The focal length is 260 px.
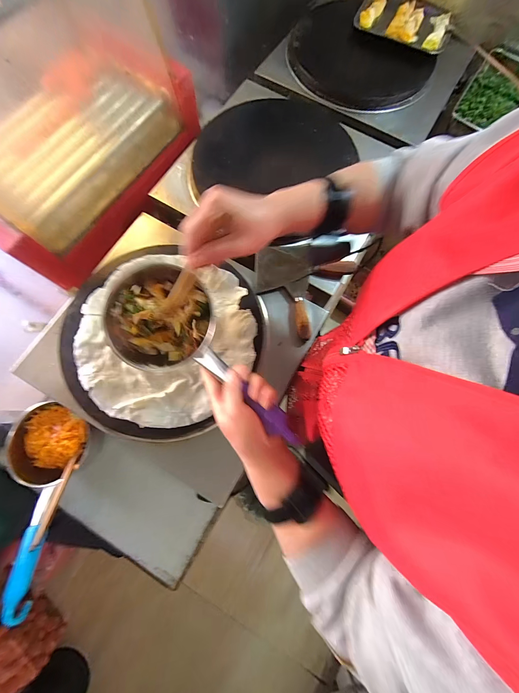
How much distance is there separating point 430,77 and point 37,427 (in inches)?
49.58

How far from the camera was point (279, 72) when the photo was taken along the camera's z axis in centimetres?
68.4

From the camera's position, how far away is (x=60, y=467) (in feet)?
1.797

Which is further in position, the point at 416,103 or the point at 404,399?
the point at 416,103

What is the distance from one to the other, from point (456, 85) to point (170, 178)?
80.6 cm

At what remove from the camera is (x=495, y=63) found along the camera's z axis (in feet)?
2.303

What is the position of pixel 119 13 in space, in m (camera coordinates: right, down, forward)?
(-0.291, -0.692, 0.534)

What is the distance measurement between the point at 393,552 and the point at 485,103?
3.477ft

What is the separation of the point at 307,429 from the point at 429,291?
30.7 cm

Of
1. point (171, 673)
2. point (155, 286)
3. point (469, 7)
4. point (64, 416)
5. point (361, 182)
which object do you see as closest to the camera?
point (361, 182)

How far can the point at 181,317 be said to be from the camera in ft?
1.391

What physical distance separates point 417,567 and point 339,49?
105.9 centimetres

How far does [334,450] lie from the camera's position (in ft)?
0.881

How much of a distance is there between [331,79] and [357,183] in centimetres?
60.3

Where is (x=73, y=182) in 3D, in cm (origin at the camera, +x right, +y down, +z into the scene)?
(-42.0, -37.0, 57.8)

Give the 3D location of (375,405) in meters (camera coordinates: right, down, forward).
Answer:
(0.101, 0.051, 0.223)

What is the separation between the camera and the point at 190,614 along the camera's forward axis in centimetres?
110.5

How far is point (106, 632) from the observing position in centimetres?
106.2

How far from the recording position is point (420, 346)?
198 millimetres

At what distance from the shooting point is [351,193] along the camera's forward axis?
1.012 ft

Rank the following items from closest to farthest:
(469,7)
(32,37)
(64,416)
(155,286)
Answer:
(155,286) < (64,416) < (32,37) < (469,7)

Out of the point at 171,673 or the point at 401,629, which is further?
the point at 171,673

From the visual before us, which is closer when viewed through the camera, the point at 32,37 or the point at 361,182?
the point at 361,182
